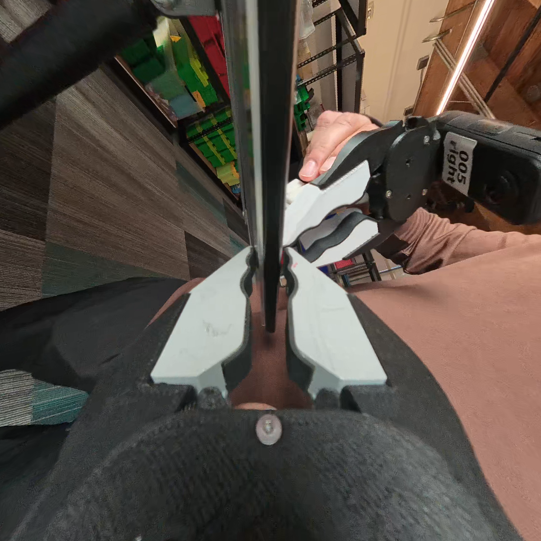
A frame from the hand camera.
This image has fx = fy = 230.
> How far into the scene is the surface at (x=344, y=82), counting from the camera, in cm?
The surface at (x=344, y=82) appears at a camera distance of 252.0cm.
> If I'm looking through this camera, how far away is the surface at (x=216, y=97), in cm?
From the lens, the surface at (x=216, y=97) is about 197.9cm away.
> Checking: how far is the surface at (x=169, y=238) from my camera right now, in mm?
Measured from the camera, the surface at (x=169, y=238) is 1670mm away.
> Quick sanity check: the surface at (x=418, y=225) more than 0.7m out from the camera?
no
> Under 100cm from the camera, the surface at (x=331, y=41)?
no
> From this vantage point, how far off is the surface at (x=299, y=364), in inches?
The range from the camera to the surface at (x=299, y=364) is 2.8in.
